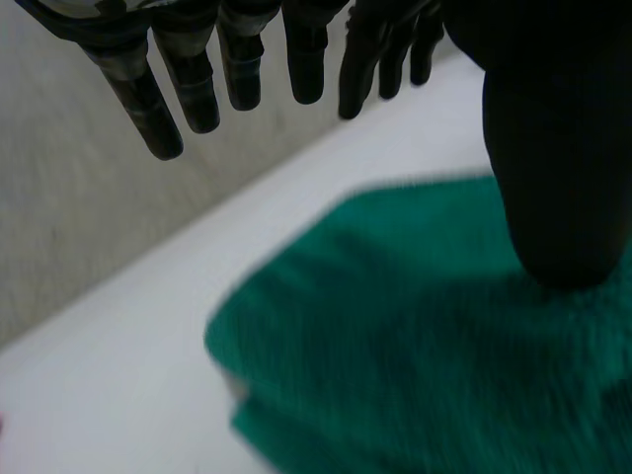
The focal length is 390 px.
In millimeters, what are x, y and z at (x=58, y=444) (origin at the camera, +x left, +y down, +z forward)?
(182, 144, 271)

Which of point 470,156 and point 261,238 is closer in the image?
point 470,156

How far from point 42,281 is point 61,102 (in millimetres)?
271

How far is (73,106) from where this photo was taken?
1.874ft

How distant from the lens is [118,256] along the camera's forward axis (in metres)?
0.633

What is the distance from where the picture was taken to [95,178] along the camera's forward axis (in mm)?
600

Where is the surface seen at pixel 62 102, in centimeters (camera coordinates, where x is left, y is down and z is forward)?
(37.4, -20.3, 56.5)

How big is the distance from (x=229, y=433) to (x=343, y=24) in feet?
2.539

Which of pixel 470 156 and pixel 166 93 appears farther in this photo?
pixel 166 93

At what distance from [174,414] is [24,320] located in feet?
1.617

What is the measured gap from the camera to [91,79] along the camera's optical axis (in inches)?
22.71

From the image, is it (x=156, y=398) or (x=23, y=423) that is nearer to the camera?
(x=156, y=398)

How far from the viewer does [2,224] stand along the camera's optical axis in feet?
1.812

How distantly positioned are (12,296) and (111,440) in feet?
1.500

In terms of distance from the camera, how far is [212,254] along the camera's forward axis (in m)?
0.464

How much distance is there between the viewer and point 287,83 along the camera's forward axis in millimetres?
725

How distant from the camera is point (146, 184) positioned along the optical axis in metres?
0.637
